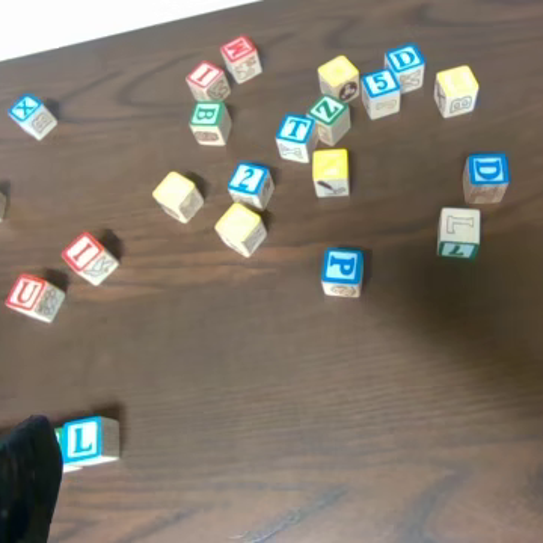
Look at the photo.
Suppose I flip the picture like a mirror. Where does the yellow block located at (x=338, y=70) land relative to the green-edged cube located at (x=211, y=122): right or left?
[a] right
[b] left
b
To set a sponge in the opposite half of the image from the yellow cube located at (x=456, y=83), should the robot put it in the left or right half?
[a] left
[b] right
a
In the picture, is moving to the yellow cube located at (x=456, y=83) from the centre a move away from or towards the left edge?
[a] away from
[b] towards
a
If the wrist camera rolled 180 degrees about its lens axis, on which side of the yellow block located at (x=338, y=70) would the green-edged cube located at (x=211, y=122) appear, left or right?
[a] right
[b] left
a
